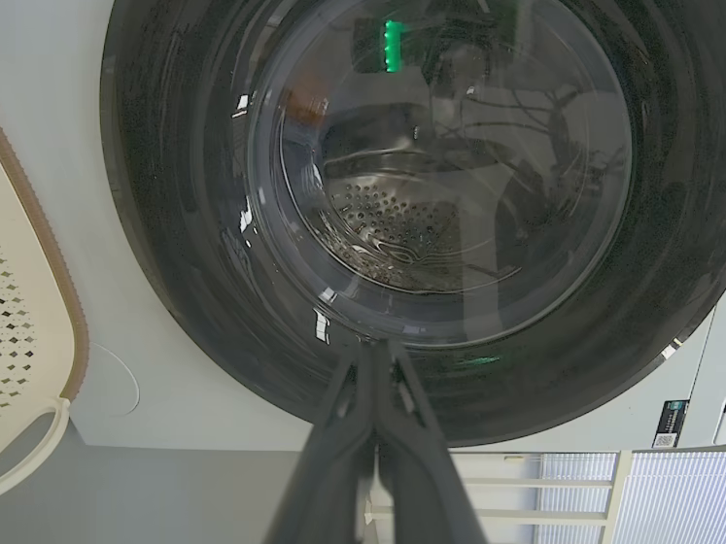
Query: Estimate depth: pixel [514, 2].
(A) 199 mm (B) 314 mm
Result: B
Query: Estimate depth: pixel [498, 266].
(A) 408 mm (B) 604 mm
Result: A
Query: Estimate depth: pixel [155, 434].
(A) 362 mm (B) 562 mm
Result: B
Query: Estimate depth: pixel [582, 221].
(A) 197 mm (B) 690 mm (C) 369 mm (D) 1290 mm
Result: C
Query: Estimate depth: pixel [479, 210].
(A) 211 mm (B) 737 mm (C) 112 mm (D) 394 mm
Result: D
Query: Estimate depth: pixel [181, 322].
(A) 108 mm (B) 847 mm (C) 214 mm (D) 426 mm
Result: D
